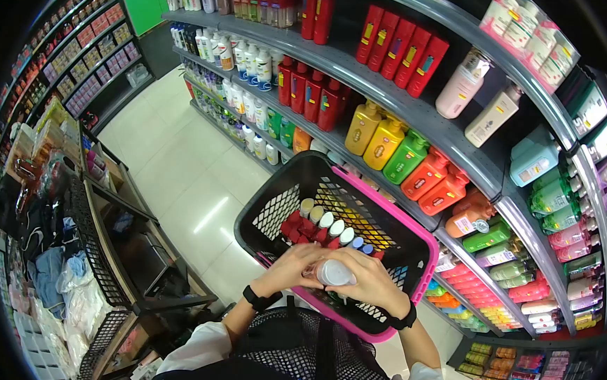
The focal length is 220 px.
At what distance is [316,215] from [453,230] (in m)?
0.550

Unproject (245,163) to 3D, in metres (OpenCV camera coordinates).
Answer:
(-0.590, -0.272, 2.138)

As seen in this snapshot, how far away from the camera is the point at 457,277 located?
2.659 feet

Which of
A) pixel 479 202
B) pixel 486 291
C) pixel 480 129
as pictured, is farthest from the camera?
pixel 486 291

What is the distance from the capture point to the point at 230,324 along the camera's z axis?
350 millimetres

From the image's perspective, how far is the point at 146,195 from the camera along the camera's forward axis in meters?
1.839

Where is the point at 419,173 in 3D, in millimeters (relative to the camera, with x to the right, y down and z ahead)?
(371, -55, 620)

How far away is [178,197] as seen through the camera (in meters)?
1.819

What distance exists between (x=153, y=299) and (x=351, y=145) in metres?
1.461

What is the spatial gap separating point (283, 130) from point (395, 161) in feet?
2.037

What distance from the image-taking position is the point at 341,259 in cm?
32.3

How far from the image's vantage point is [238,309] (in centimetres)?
36.7

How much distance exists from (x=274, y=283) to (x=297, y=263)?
63mm

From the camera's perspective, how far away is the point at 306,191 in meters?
0.838

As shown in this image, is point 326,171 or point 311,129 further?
point 311,129

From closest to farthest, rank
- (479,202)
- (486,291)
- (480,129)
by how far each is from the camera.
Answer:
(480,129) → (479,202) → (486,291)

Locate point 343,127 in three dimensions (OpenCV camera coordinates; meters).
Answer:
(0.160, -0.255, 0.837)

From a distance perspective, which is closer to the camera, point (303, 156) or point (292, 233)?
point (303, 156)

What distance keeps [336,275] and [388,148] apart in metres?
0.472

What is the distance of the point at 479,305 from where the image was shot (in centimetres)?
75.9

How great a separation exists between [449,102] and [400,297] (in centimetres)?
47.3

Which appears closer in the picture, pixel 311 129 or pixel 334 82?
pixel 334 82

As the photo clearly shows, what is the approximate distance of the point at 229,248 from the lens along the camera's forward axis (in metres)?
1.447
